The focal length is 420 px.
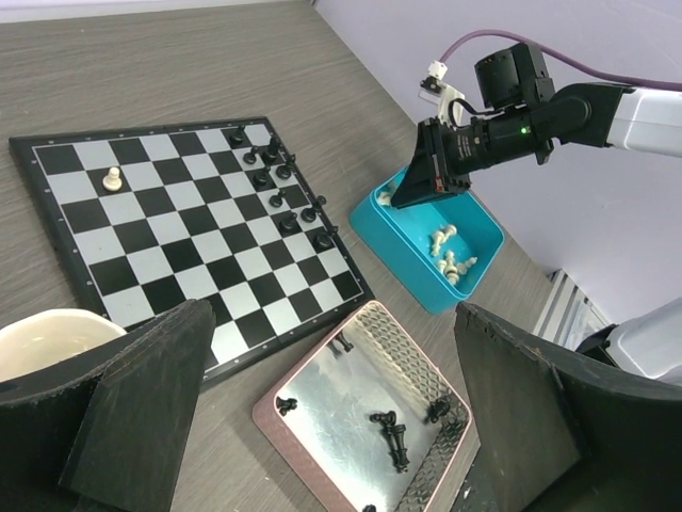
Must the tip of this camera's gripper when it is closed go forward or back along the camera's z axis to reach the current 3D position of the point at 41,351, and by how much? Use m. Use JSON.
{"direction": "forward", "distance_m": 0.116}

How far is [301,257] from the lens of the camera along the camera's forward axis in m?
0.47

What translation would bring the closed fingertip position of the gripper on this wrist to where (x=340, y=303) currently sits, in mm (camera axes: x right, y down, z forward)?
(2, 33, 325)

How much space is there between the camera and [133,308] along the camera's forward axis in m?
0.36

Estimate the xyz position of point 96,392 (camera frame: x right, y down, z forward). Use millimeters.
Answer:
(-45, 25, 77)

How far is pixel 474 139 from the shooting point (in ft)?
1.64

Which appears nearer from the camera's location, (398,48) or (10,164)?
(10,164)

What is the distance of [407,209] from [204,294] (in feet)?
1.15

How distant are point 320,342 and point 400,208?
0.26 m

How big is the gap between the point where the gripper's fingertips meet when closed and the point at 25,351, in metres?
0.22

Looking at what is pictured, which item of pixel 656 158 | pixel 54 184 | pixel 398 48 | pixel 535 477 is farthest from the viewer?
pixel 398 48

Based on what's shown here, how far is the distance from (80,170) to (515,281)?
635 millimetres

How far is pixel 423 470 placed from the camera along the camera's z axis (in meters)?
0.43

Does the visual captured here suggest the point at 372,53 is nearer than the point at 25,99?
No

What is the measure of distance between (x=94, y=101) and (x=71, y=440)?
48.4cm

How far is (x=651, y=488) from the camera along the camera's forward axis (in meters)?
0.06

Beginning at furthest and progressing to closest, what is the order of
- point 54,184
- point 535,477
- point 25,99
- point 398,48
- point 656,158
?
point 398,48, point 656,158, point 25,99, point 54,184, point 535,477

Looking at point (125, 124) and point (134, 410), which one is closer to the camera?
point (134, 410)

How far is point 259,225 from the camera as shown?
0.47m

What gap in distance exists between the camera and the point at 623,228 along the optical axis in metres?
0.71

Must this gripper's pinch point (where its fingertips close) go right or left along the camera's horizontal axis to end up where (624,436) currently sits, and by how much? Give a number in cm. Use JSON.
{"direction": "right", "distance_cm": 4.6}

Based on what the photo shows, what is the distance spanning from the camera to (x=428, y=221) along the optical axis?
0.65 meters

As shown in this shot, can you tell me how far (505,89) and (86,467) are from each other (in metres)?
0.51

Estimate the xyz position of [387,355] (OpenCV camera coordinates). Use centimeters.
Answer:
(5.3, 11.4, 49.1)

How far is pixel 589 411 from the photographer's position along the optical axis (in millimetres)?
71

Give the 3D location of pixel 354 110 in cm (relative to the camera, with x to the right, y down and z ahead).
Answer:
(2.0, -24.4, 69.0)

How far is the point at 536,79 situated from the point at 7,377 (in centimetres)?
53.2
